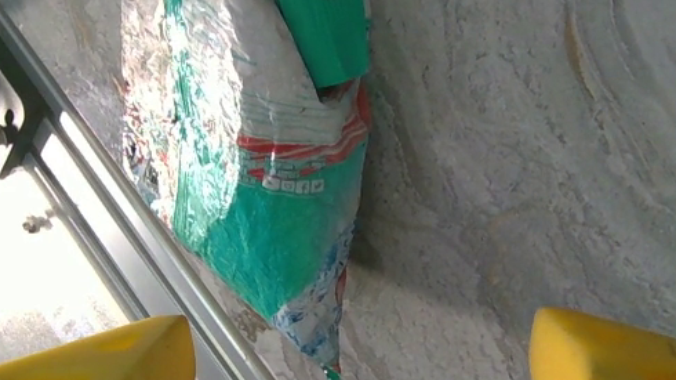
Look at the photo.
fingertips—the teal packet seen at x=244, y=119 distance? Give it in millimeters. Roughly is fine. 61mm.
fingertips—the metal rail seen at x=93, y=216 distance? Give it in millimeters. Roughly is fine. 225mm.
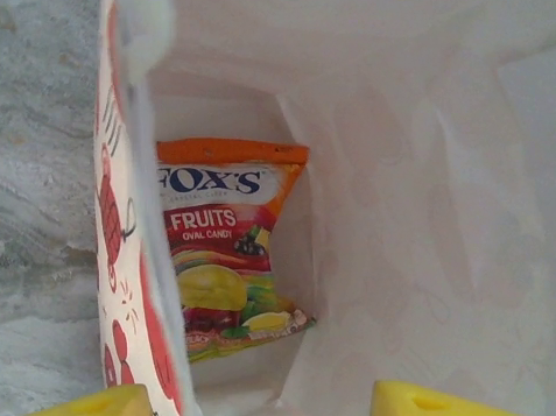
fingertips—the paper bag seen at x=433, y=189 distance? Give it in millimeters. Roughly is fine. 157mm.
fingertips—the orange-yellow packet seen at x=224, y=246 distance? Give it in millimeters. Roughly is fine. 193mm.
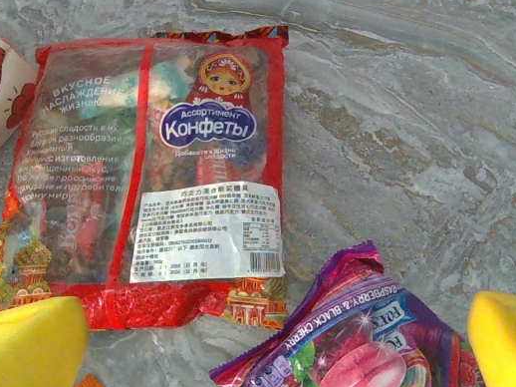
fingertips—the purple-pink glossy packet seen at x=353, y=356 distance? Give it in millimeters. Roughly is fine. 146mm.
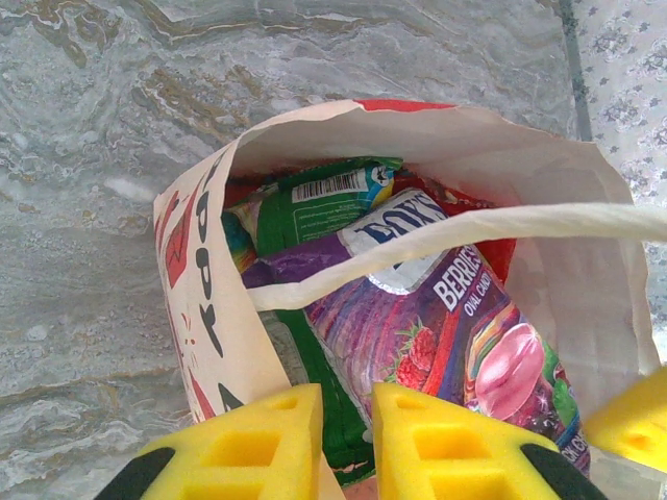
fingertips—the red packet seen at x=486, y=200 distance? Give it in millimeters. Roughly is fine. 162mm.
